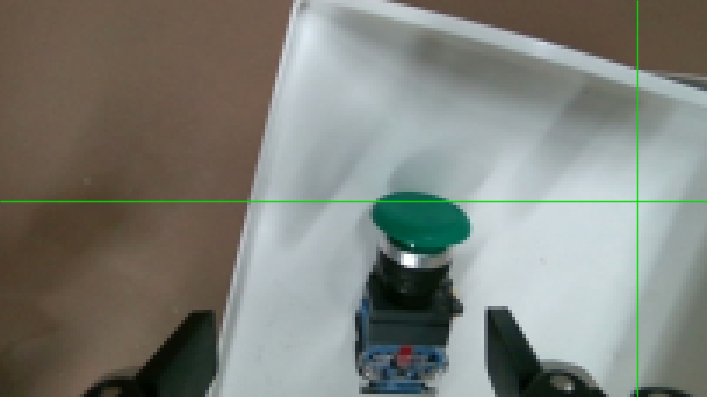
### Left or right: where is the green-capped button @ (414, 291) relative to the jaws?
right

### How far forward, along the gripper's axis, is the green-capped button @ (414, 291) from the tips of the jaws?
approximately 11mm

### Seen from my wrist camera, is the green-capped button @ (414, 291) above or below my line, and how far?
5mm up

